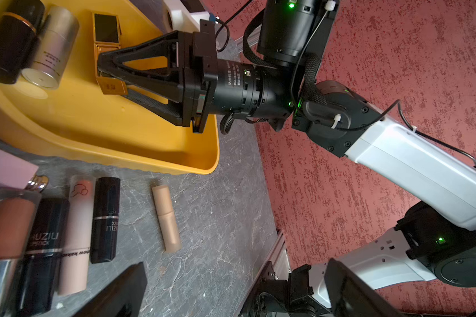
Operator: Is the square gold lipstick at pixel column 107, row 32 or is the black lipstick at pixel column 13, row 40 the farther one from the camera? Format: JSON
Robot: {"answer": "square gold lipstick"}
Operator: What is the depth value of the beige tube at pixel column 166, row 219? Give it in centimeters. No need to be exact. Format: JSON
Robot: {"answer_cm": 25}
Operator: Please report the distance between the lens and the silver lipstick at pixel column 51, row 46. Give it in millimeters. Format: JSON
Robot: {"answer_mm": 166}
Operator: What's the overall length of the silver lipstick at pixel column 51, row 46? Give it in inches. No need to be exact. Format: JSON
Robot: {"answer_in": 3}
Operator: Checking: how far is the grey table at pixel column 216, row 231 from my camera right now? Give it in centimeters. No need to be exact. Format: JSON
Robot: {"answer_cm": 37}
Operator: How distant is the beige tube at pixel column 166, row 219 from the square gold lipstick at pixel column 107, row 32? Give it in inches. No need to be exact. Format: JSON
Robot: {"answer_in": 8}
